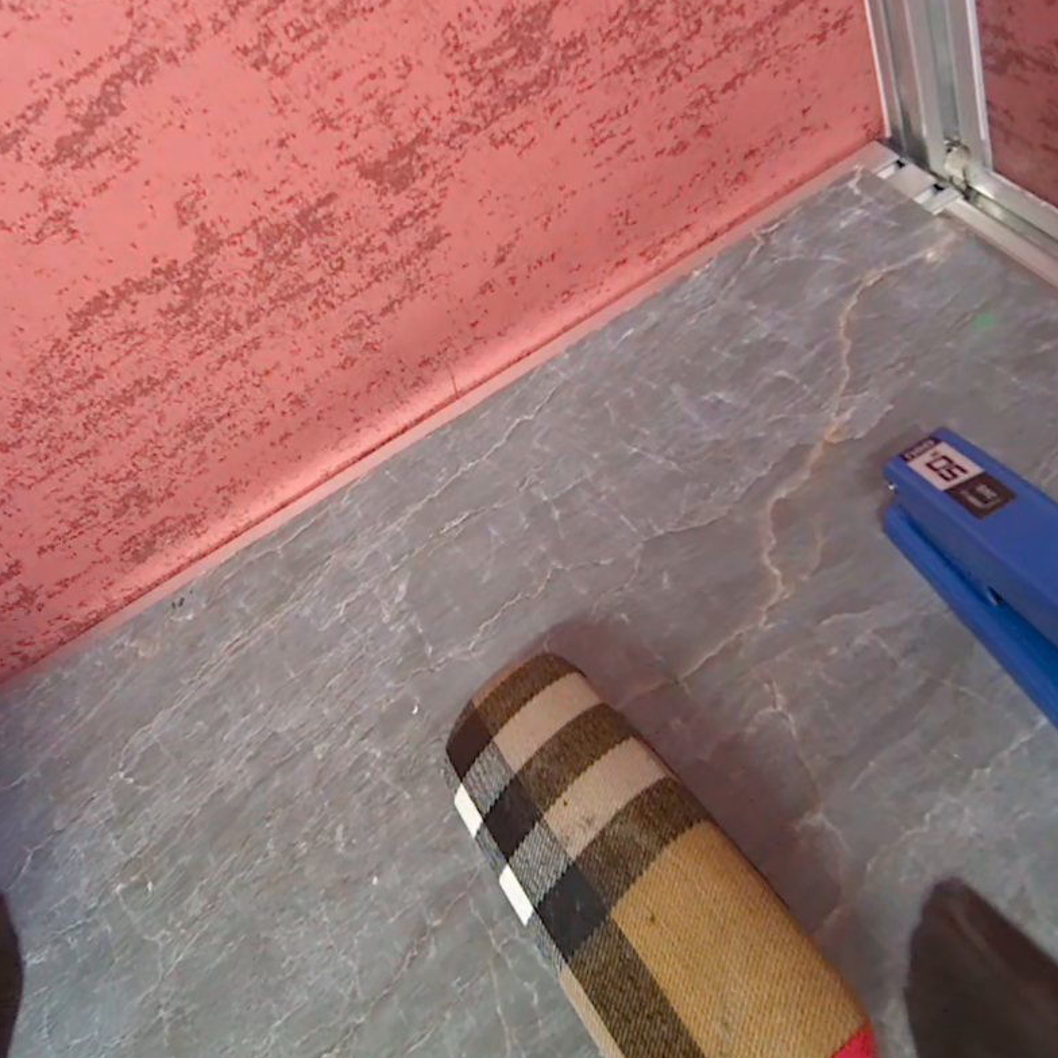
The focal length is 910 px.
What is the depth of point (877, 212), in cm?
41.9
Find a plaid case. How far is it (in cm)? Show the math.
Pixel: (657, 931)
Endpoints: (571, 1000), (759, 870)
Apparent size = sqrt((759 - 571)^2 + (1000 - 870)^2) = 229 px
Real size ≈ 6.1 cm
Depth = focal length * real size / apparent size = 910 * 6.1 / 229 = 24.2 cm
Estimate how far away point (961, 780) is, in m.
0.264
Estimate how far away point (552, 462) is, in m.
0.421
